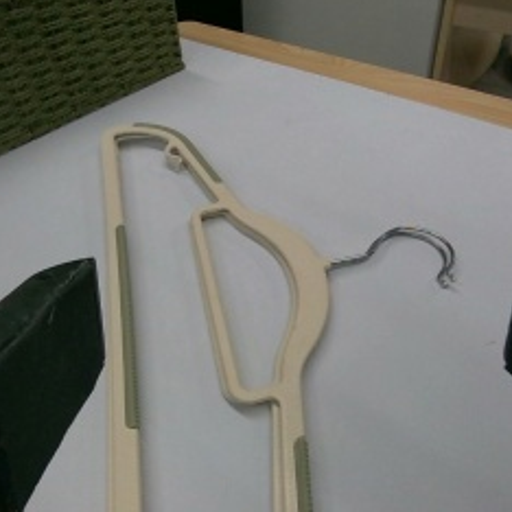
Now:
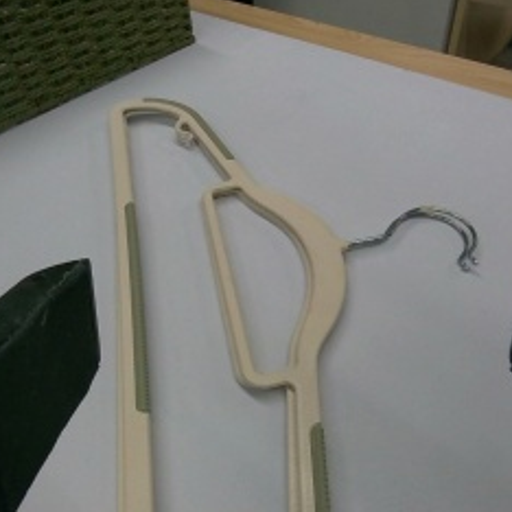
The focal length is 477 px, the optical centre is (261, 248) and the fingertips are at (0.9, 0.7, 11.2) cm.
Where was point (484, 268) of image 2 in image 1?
[462, 284]
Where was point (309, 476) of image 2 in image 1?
[293, 487]
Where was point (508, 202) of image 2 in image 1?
[485, 220]
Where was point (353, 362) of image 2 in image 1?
[337, 376]
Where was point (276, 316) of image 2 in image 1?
[262, 333]
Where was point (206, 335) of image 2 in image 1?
[194, 353]
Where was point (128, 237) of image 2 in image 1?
[118, 258]
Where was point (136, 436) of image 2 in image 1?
[126, 451]
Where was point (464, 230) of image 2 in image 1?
[443, 248]
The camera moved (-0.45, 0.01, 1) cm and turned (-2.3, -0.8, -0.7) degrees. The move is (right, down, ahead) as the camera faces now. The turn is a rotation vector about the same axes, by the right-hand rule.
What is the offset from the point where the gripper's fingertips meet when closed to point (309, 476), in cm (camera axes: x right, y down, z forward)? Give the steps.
In image 1: (293, 487)
Lens distortion: small
Corrected for the turn = (293, 487) rotated by (2.3, 0.8, 0.7) degrees = (296, 464)
Shift in x = 296 - 309 = -13 px
Pixels from centre = 296 - 261 = 35 px
Depth = (focal length * move right - pixels from centre * move ahead) / shift = (477 * (-0.45) - 35 * 1) / (-13) = (-214.65 - 35) / (-13) = -249.65 / (-13) = 19.2 cm
Right of the camera = (x - centre x) * depth / focal length = (309 - 261) * 19.2 / 477 = 1.9 cm
Down from the camera = (y - centre y) * depth / focal length = (476 - 248) * 19.2 / 477 = 9.2 cm
From the fingertips = (right, down, depth) - fingertips = (1.9, 9.2, 19.2) - (0.9, 0.7, 11.2) = (1.0, 8.5, 8.0) cm
Between the fingers? no
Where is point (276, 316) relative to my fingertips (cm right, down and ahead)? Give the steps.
In image 1: (262, 333)
Lens distortion: small
Corrected for the turn = (262, 333) rotated by (2.3, 0.8, 0.7) degrees = (268, 313)
Shift in x = 268 - 276 = -8 px, too small to triangulate
Estimated depth ~ 25.5 cm
Right of the camera = (x - centre x) * depth / focal length = (276 - 261) * 25.5 / 477 = 0.8 cm
Down from the camera = (y - centre y) * depth / focal length = (316 - 248) * 25.5 / 477 = 3.6 cm
From the fingertips = (right, down, depth) - fingertips = (0.8, 3.6, 25.5) - (0.9, 0.7, 11.2) = (-0.1, 2.9, 14.3) cm
Between the fingers? no
